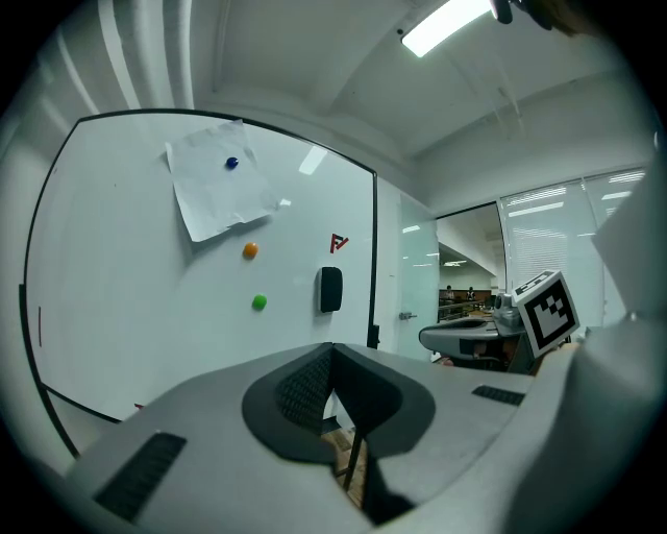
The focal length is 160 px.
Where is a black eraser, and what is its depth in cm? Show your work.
Position in the image: (329, 276)
Edge pixels: (329, 267), (329, 311)
Apparent span = 311 - 267 = 44 px
Physical span ≈ 11.2 cm
Distance = focal length × physical span / apparent span = 160 × 11.2 / 44 = 40.7 cm
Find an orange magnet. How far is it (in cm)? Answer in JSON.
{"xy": [251, 249], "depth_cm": 32.8}
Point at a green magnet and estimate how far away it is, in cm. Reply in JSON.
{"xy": [261, 299], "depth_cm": 33.4}
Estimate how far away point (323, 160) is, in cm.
44.4
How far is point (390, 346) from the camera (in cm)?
147.9
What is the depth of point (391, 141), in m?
2.017
